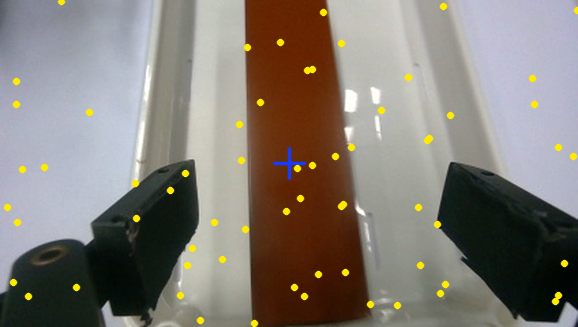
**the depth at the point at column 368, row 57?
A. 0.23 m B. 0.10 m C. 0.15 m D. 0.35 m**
A. 0.23 m

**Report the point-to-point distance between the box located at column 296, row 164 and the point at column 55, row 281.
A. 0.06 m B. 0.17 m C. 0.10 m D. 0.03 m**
C. 0.10 m

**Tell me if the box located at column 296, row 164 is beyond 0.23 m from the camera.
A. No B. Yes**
A. No

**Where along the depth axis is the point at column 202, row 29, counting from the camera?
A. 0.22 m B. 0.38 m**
A. 0.22 m

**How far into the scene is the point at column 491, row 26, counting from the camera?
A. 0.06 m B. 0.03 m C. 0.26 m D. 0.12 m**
C. 0.26 m

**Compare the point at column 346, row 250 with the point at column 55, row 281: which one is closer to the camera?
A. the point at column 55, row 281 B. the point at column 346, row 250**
A. the point at column 55, row 281

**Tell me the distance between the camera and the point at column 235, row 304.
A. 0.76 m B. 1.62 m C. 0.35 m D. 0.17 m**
D. 0.17 m

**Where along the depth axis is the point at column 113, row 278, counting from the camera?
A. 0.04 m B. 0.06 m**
B. 0.06 m

